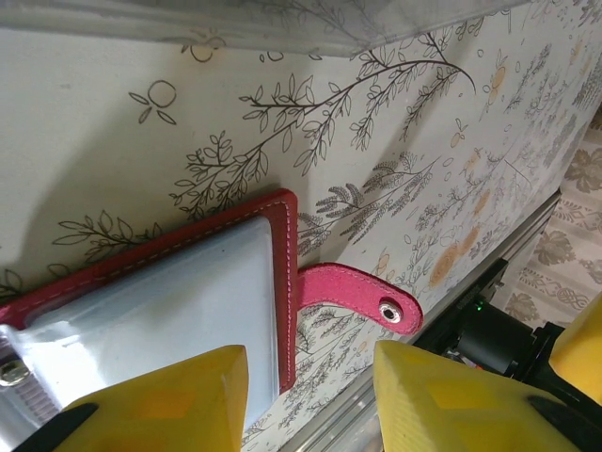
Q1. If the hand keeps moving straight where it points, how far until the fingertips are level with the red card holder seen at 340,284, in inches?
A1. 2.0 inches

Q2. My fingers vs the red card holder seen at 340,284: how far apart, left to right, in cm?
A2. 1.2 centimetres to the right

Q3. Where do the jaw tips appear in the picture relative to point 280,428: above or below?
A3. above

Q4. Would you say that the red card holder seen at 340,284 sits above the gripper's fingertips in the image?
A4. yes

